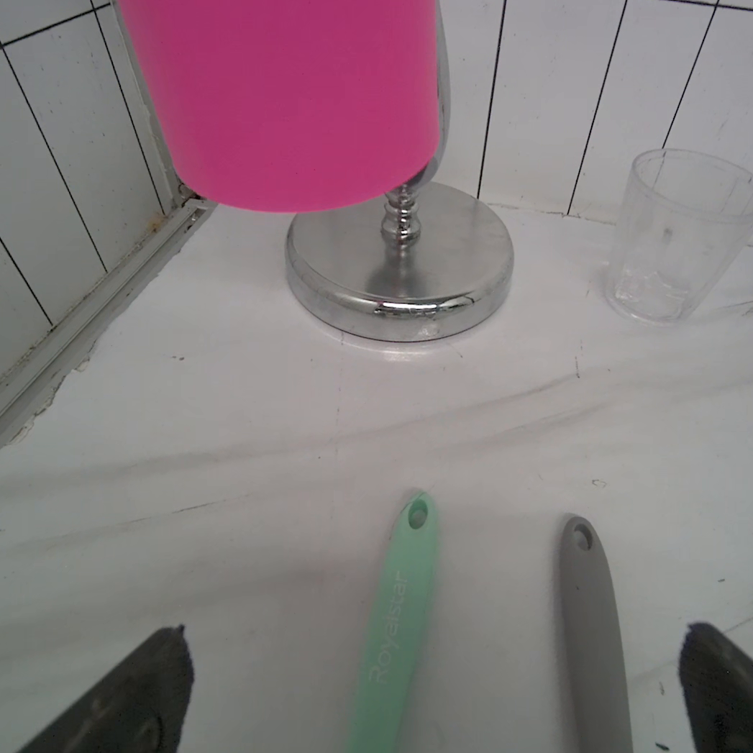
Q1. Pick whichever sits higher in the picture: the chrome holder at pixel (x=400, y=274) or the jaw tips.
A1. The chrome holder at pixel (x=400, y=274)

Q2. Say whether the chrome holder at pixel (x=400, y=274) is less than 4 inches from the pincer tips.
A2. No

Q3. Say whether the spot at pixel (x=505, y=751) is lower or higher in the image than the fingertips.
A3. Lower

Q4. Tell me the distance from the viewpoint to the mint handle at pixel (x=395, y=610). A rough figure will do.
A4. 7 inches

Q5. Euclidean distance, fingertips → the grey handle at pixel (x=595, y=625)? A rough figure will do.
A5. 4 inches

